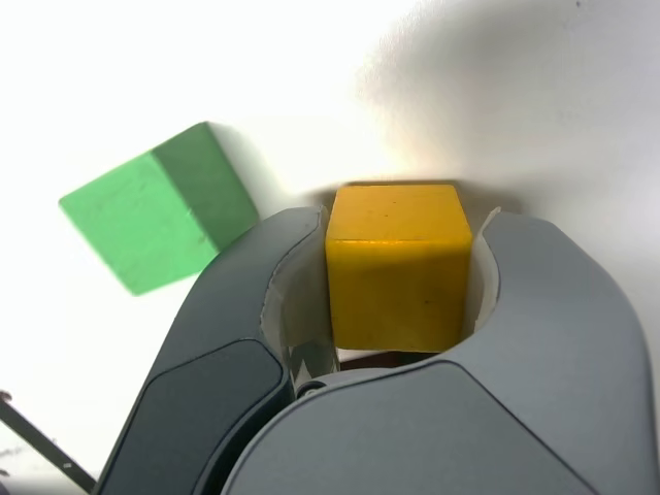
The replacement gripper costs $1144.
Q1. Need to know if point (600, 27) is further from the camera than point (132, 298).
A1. no

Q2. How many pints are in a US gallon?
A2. There are 8 US pints in a US gallon.

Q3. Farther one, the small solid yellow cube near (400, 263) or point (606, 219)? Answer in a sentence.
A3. Of the small solid yellow cube near (400, 263) and point (606, 219), the camera is farther from point (606, 219).

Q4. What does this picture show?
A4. A grey gripper has its two fingers around a yellow cube on a white surface, with a green cube lying nearby.

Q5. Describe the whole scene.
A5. The view looks down past a grey gripper at a bright white surface. A yellow cube sits between the gripper's fingers, and a green cube rests to the left. Part of a dark, thin object is visible at the lower left edge.

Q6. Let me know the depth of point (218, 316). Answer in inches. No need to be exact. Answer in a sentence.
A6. The distance from the camera to point (218, 316) is 3 inches.

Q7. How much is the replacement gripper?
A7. The replacement gripper costs $1144.

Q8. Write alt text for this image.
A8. A grey robotic gripper around a yellow block beside a green block.

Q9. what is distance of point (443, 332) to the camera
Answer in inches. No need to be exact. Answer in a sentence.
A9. The range from the camera to point (443, 332) is 5 inches.

